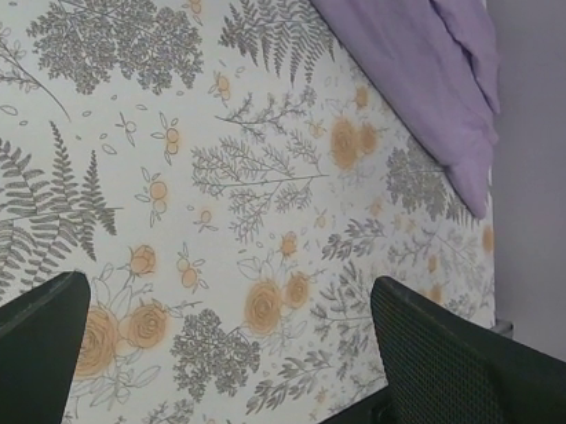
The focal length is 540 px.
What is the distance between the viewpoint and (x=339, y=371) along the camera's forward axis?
18.81 inches

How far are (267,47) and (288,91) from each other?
3.8 cm

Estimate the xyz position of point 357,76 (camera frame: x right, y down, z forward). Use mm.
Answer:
(67, -125, 507)

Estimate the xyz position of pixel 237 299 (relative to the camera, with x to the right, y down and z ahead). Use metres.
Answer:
(-0.032, 0.061, 0.379)

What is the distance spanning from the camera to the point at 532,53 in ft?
2.509

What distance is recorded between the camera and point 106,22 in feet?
0.982

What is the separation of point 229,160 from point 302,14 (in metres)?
0.151

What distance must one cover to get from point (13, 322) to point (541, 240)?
0.789 meters

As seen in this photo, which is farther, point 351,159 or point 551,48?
point 551,48

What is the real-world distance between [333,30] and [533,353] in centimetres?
42.0

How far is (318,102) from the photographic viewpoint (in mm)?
459

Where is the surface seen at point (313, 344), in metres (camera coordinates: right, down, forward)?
(0.024, 0.109, 0.447)

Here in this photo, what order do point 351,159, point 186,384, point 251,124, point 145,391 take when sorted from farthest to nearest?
point 351,159 > point 251,124 > point 186,384 > point 145,391

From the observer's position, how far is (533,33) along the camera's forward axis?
0.763m

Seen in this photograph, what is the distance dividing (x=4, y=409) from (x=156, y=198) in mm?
238

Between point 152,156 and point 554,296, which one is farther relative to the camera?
point 554,296

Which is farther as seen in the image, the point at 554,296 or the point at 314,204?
the point at 554,296

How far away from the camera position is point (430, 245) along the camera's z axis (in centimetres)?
62.0

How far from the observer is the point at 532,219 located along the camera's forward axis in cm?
77.9

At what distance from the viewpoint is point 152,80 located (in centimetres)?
32.4

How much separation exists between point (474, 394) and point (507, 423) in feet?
0.034

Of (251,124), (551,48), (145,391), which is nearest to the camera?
(145,391)

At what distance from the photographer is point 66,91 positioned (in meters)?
0.279
